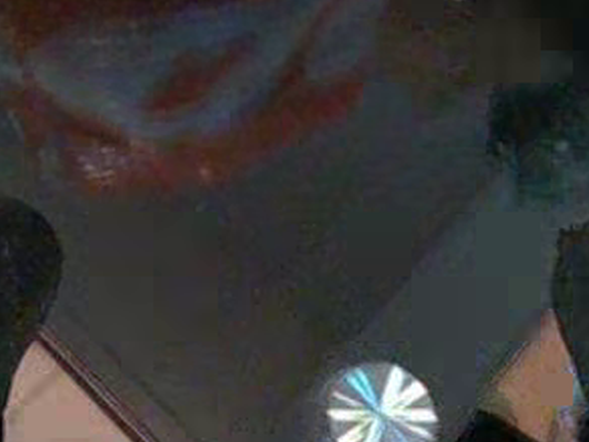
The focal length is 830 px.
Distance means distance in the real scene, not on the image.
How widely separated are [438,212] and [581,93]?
2.54 inches

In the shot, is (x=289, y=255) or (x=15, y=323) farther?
(x=289, y=255)

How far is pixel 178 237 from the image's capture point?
250 mm

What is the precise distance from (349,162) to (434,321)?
5.6 cm

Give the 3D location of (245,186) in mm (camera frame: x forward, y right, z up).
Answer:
(257, -16, 11)

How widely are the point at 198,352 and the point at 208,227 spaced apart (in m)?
0.04

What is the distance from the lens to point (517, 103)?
26.9 centimetres

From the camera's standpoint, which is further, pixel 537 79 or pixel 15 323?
pixel 537 79

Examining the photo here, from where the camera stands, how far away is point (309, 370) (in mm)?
237

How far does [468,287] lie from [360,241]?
0.113ft

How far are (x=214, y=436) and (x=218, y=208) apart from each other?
6.8 cm

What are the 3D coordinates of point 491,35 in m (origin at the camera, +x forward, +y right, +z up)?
(0.277, 0.065, 0.062)

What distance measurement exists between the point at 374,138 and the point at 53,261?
17.6 centimetres

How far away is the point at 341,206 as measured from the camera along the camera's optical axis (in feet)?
0.84

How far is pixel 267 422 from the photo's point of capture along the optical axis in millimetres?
232

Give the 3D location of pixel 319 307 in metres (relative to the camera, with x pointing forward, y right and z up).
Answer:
(0.243, 0.007, -0.025)

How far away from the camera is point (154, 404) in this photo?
234 millimetres

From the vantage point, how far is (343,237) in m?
0.25

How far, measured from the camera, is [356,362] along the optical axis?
239mm

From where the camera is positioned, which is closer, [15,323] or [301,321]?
[15,323]

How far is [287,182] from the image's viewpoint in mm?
257
